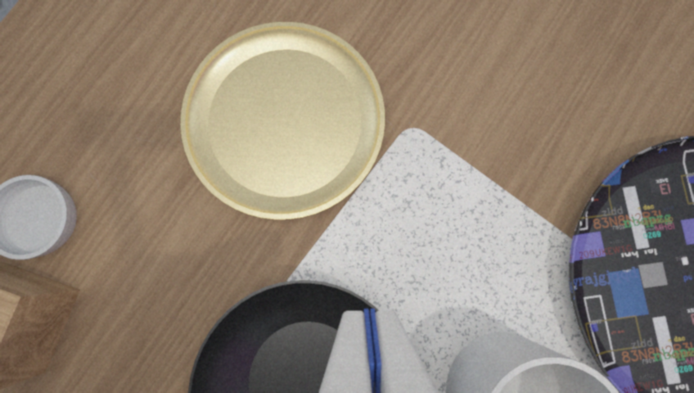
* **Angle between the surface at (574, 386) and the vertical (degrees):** 0°
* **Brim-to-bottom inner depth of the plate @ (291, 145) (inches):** 0.4 in
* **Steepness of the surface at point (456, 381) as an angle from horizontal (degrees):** 90°
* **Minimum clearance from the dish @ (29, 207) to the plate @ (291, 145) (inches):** 3.4 in
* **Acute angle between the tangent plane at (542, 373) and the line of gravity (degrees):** 90°
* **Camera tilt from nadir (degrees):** 8°
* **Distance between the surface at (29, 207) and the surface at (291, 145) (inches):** 7.5 in
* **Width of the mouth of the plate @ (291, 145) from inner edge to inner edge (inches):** 5.4 in
